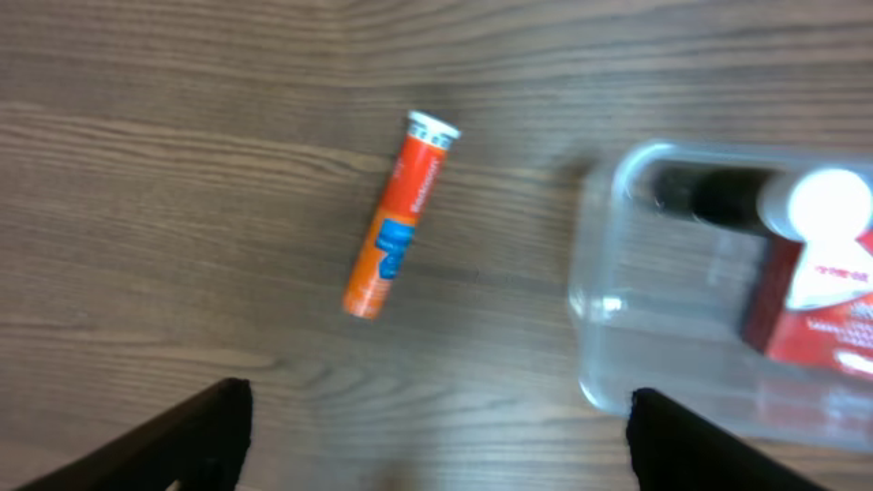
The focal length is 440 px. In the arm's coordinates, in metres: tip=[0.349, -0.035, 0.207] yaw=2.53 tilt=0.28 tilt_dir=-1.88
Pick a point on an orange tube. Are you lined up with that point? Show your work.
Orange tube: pixel (431, 135)
Going straight down, the gripper lands at: (463, 238)
Offset right in the picture: about -0.019 m
Offset up in the picture: about 0.066 m
Picture right, in the arm's axes = (cos(yaw), sin(yaw)) = (cos(2.53), sin(2.53)) = (-0.819, 0.574)
Picture up, in the arm's axes = (-sin(yaw), cos(yaw)) = (-0.574, -0.819)
Move = offset right * picture right + offset up * picture up = -0.019 * (-0.819, 0.574) + 0.066 * (-0.574, -0.819) = (-0.022, -0.065) m
Goal = tip + move = (0.349, -0.035) + (-0.022, -0.065) = (0.327, -0.100) m
Length of the move = sqrt((-0.022)^2 + (-0.065)^2) = 0.069 m
Lined up (within 0.02 m)? 0.069 >= 0.02, so no
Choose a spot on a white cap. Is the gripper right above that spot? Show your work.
White cap: pixel (816, 202)
Going straight down, the gripper lands at: (463, 238)
Offset right in the picture: about 0.141 m
Offset up in the picture: about 0.038 m
Picture right, in the arm's axes = (cos(yaw), sin(yaw)) = (cos(2.53), sin(2.53)) = (-0.819, 0.574)
Picture up, in the arm's axes = (-sin(yaw), cos(yaw)) = (-0.574, -0.819)
Move = offset right * picture right + offset up * picture up = 0.141 * (-0.819, 0.574) + 0.038 * (-0.574, -0.819) = (-0.137, 0.050) m
Goal = tip + move = (0.349, -0.035) + (-0.137, 0.050) = (0.212, 0.015) m
Length of the move = sqrt((-0.137)^2 + 0.050^2) = 0.146 m
Lined up (within 0.02 m)? 0.146 >= 0.02, so no
